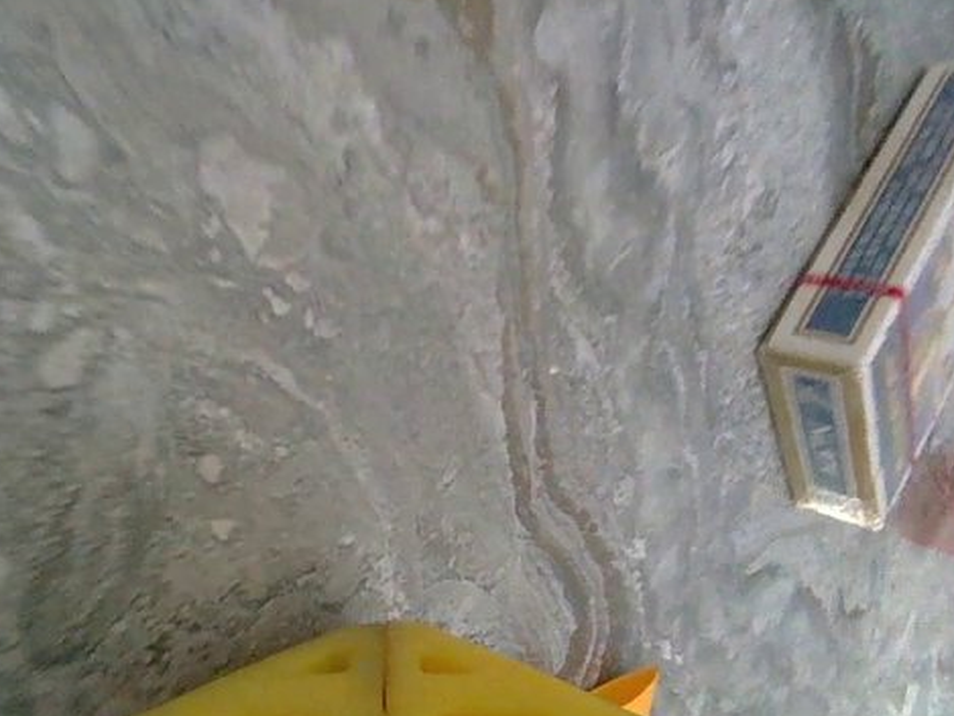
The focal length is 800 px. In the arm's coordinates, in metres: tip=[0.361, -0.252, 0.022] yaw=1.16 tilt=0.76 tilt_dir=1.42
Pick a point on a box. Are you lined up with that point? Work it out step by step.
Box: at (867, 346)
Spot straight below the gripper: (348, 648)
Gap right in the image ≈ 0.106 m
Gap up in the image ≈ 0.023 m
Image right, in the arm's axes = (cos(yaw), sin(yaw)) = (cos(1.16), sin(1.16)) = (0.399, 0.917)
Image up, in the arm's axes = (-sin(yaw), cos(yaw)) = (-0.917, 0.399)
Move = gap right · image right + gap up · image up = 0.106 · (0.399, 0.917) + 0.023 · (-0.917, 0.399) = (0.021, 0.106) m
New position = tip + move = (0.361, -0.252) + (0.021, 0.106) = (0.382, -0.146) m
Length of the move = √(0.021² + 0.106²) = 0.108 m
Lined up (within 0.02 m)? 0.108 ≥ 0.02, so no
